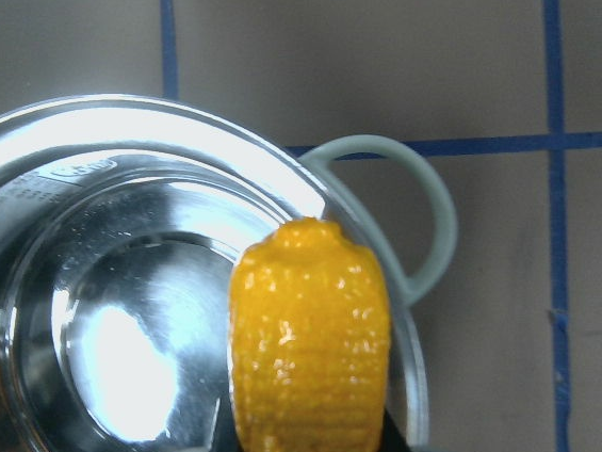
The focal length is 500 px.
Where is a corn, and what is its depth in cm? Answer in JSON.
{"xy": [309, 300], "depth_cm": 12.2}
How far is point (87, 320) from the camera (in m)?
0.265
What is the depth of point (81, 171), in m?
0.211
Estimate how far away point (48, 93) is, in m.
0.333
